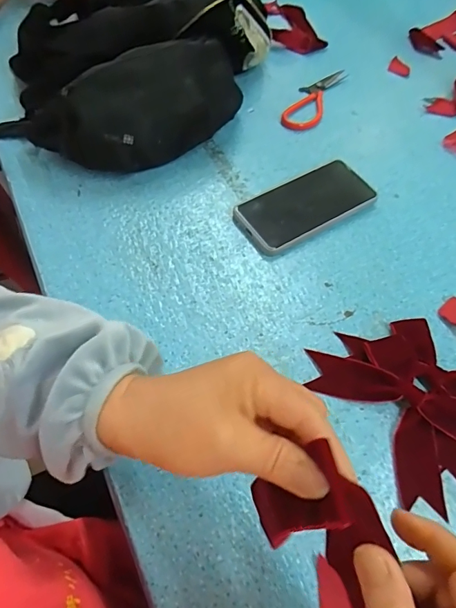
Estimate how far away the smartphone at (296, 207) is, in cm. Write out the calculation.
Edges: (246, 236), (358, 176)
Physical size across the view ≈ 15.0 cm
Apparent size = √((358 − 246)² + (236 − 176)²) = 127 px
Focal length ≈ 430 px
Distance = focal length × physical size / apparent size = 430 × 15.0 / 127 = 50.8 cm
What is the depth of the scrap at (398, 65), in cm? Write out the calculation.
Edges: (389, 62), (410, 72)
Physical size across the view ≈ 3.6 cm
Apparent size = √((410 − 389)² + (72 − 62)²) = 23 px
Distance = focal length × physical size / apparent size = 430 × 3.6 / 23 = 67.3 cm
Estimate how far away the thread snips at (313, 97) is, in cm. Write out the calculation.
Edges: (342, 69), (297, 131)
Physical size across the view ≈ 11.0 cm
Apparent size = √((342 − 297)² + (131 − 69)²) = 77 px
Distance = focal length × physical size / apparent size = 430 × 11.0 / 77 = 61.4 cm
